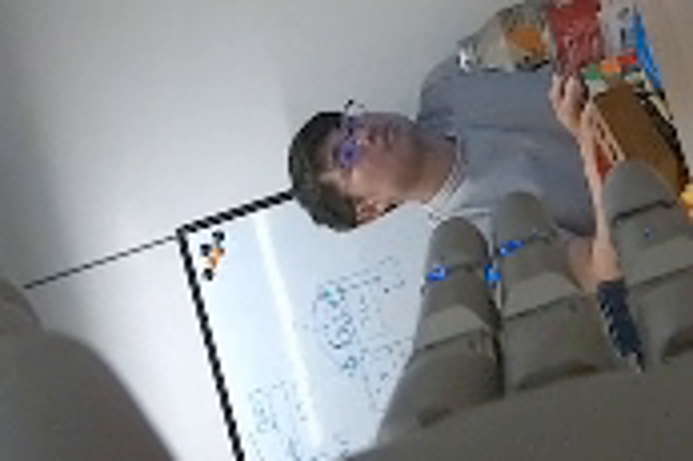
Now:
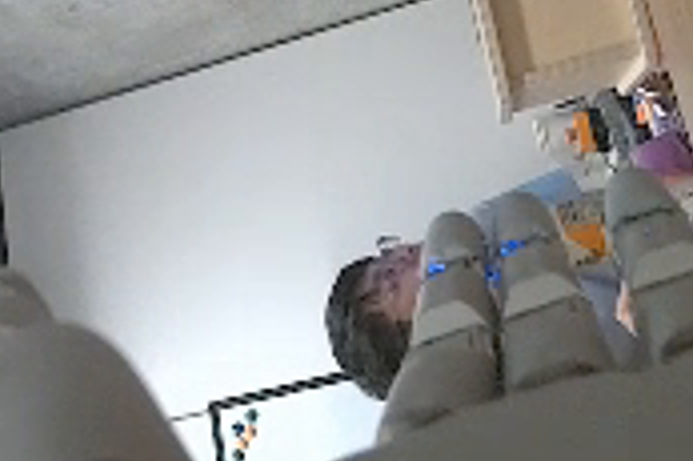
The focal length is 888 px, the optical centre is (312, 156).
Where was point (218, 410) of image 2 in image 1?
[185, 234]
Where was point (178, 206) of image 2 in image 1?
[123, 43]
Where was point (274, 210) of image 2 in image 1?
[219, 38]
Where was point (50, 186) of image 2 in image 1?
out of view
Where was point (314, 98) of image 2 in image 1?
out of view
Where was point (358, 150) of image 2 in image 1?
out of view
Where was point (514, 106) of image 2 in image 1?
out of view
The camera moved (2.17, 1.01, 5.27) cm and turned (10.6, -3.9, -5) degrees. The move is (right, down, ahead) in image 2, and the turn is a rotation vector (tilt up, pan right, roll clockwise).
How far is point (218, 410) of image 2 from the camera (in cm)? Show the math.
Same point in image 1: (185, 234)
Lens distortion: small, but non-square pixels can throw off triangulation
Depth by eye ≈ 204.9 cm
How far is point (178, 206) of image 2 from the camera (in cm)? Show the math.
Same point in image 1: (123, 43)
Lens distortion: small, but non-square pixels can throw off triangulation
Depth by eye ≈ 246.2 cm
